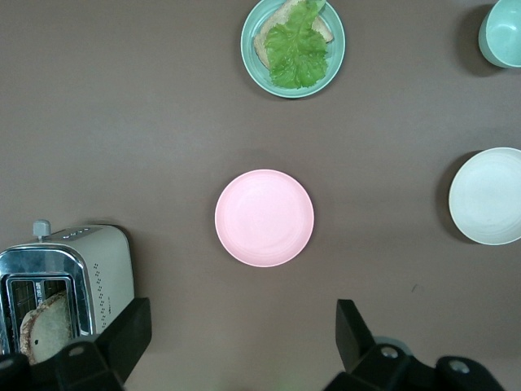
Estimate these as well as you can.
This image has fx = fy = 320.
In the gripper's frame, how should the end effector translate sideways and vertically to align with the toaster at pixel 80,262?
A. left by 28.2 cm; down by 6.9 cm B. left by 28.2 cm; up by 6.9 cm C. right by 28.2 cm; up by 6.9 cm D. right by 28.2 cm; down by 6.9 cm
A.
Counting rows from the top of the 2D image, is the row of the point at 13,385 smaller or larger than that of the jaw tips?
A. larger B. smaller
A.
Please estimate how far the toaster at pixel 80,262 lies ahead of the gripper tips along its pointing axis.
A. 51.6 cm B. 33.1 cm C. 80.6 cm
B.
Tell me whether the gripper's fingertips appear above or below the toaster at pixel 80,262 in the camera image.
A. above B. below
B.
